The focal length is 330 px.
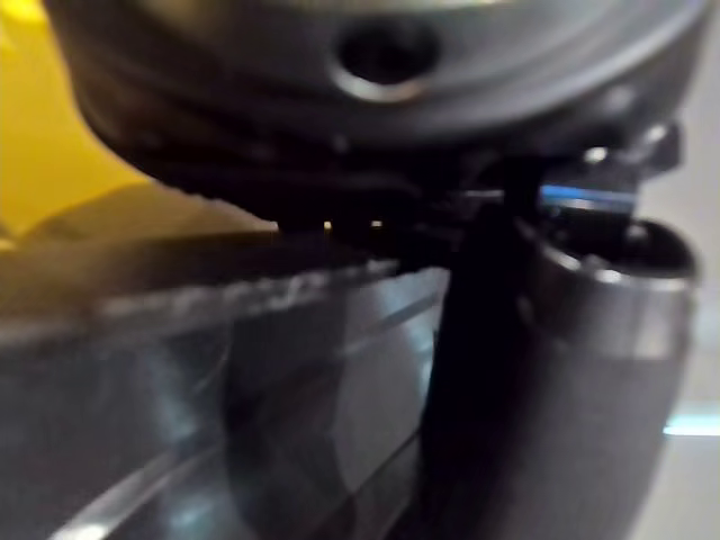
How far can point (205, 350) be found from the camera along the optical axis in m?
0.095

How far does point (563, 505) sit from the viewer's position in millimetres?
51

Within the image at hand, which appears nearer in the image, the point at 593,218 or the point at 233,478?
the point at 593,218

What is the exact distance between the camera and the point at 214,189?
0.062 meters

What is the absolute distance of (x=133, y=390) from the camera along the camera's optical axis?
0.084 m

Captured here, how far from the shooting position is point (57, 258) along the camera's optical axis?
0.061 meters

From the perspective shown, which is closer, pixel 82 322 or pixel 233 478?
pixel 82 322

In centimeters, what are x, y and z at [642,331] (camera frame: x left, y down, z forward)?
(-3.3, 0.5, 4.2)

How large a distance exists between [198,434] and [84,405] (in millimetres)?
32

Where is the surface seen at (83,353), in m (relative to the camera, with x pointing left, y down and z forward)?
(0.059, 0.013, 0.068)

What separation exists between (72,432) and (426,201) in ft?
0.295

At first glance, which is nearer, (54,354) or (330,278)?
(54,354)

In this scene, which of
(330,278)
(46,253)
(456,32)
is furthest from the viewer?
(330,278)

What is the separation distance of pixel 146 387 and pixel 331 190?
7.0 centimetres

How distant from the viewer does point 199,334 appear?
9.0 centimetres

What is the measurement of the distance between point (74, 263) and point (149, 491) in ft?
0.206

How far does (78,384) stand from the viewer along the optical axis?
0.236ft

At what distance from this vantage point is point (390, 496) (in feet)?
0.337

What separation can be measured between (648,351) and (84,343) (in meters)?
0.090

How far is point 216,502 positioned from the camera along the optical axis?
0.096 metres

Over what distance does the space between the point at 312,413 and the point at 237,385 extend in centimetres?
2.9

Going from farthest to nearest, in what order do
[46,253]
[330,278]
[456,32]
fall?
1. [330,278]
2. [46,253]
3. [456,32]

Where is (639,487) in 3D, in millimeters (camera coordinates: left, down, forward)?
(-41, 31, 52)
